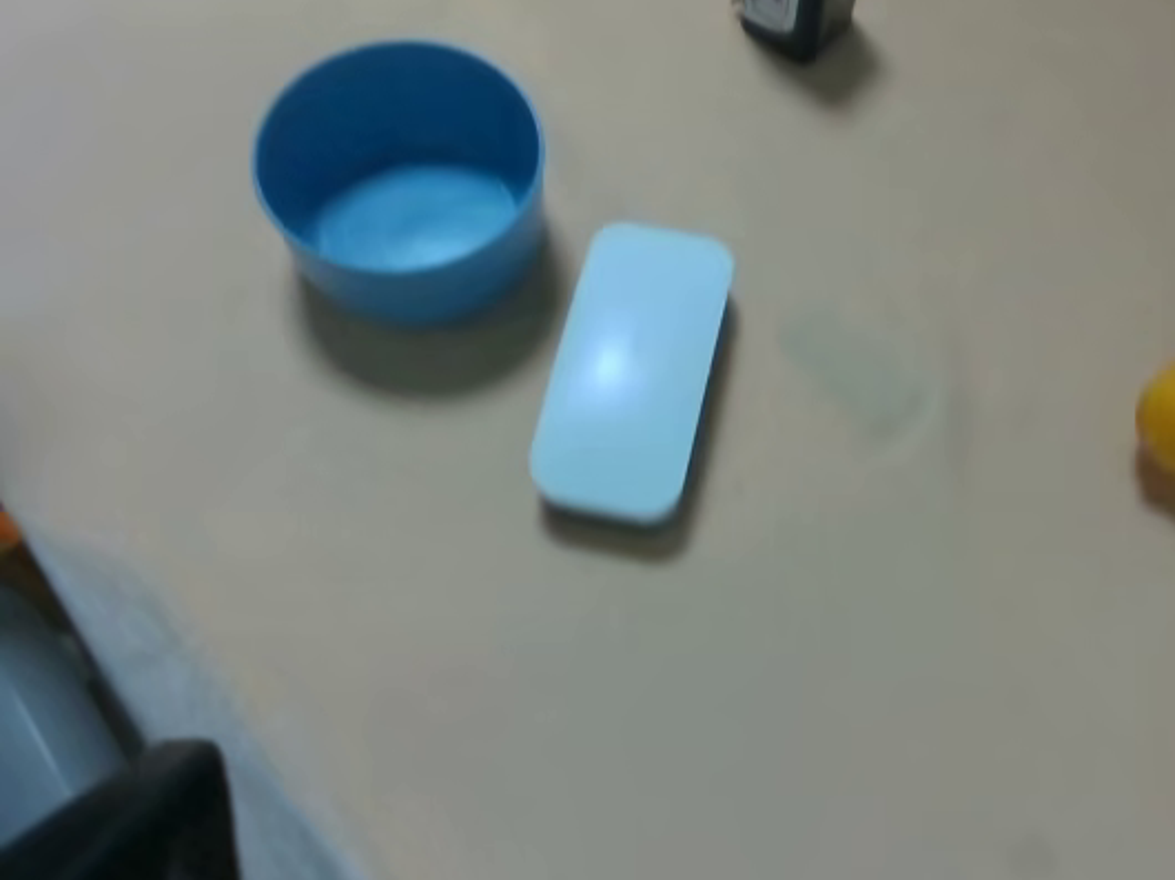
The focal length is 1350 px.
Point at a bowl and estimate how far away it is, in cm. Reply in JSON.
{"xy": [402, 167], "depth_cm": 59.1}
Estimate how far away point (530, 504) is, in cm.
53.0
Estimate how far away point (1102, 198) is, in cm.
60.1
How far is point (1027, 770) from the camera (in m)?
0.49
